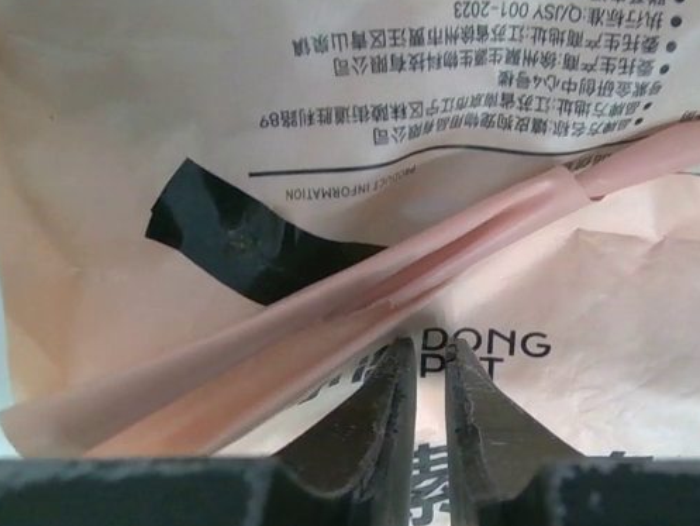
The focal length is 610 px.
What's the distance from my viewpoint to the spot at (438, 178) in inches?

Roughly 5.3 inches

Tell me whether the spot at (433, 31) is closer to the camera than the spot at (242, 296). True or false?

True

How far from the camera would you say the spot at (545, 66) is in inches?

Roughly 4.8 inches

